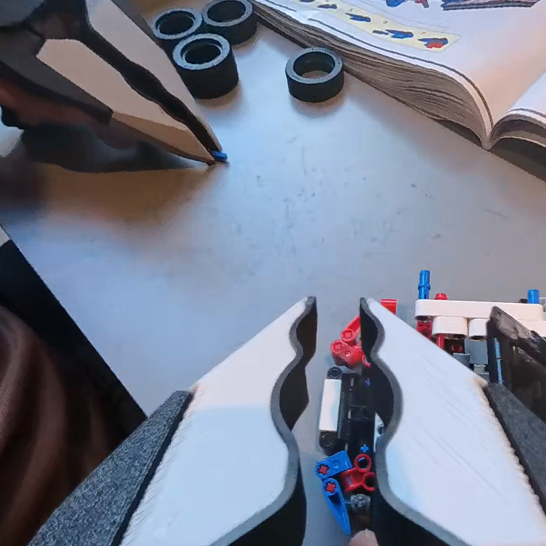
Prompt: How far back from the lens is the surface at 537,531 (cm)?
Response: 5.5 cm

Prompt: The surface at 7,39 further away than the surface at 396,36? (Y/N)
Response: N

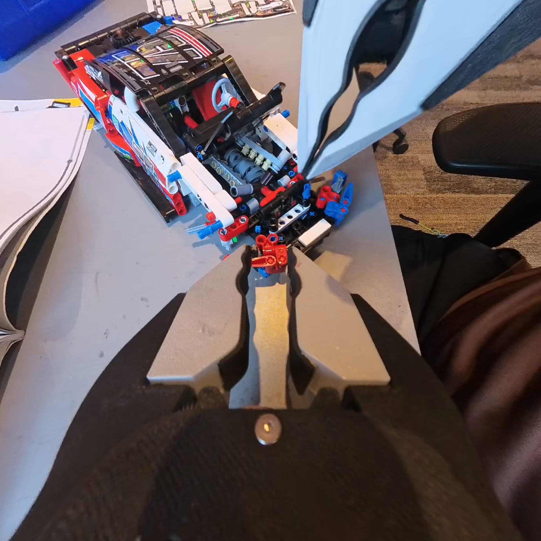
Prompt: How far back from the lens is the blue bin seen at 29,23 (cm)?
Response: 28.3 cm

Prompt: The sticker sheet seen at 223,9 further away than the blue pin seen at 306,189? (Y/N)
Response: Y

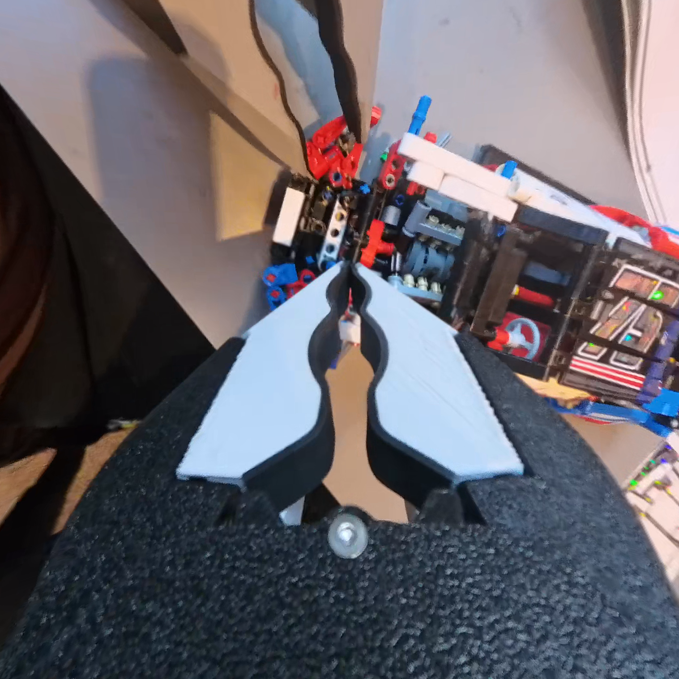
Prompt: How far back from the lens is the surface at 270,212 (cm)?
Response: 18.0 cm

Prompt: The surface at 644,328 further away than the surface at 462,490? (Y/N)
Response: Y

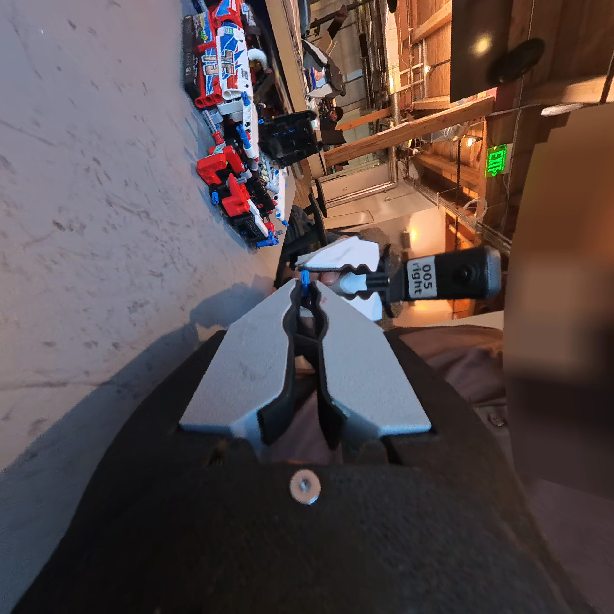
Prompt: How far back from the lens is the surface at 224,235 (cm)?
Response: 22.0 cm

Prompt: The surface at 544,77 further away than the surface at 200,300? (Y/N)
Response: Y

